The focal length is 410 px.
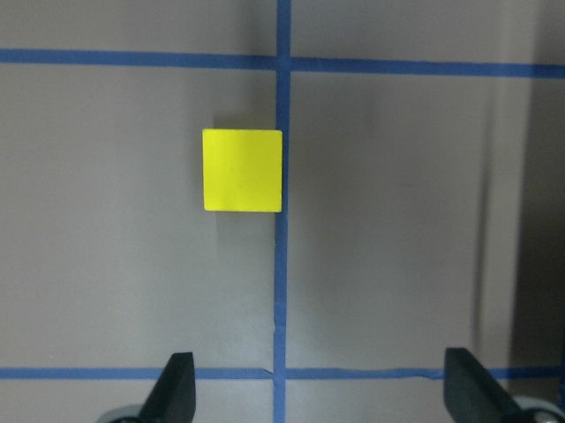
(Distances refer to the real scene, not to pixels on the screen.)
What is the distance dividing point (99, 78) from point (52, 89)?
0.112ft

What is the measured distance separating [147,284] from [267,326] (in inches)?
3.91

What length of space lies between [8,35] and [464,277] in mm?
382

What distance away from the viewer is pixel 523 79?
0.305 meters

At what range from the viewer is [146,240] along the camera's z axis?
0.313 m

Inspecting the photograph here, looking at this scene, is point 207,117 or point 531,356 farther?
point 531,356

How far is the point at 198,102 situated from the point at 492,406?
259 mm

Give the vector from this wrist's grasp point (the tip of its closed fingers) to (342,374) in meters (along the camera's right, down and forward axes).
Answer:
(0.035, 0.075, 0.176)

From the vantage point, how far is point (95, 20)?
28.5cm

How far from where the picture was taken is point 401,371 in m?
0.338

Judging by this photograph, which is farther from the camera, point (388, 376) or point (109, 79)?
point (388, 376)

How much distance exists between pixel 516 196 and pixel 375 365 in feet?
0.576

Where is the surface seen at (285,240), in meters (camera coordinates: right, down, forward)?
(0.001, 0.021, 0.318)

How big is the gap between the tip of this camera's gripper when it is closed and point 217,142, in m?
0.149

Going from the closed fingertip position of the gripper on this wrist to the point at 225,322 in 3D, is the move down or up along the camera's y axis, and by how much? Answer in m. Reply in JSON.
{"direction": "down", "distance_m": 0.029}

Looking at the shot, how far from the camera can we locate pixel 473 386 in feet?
0.401

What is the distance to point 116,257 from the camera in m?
0.314

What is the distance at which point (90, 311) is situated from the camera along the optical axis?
0.320 m

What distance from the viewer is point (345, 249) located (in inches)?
12.62

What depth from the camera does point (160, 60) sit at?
0.957 feet

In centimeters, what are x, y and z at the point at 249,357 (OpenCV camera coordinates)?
(-2.9, 11.7, 33.1)

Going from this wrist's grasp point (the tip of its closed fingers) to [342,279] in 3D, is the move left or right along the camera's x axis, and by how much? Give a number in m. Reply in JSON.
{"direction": "right", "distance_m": 0.034}

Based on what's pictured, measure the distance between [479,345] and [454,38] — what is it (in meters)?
0.243

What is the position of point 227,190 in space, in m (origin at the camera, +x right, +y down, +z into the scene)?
(-0.036, -0.014, 0.260)
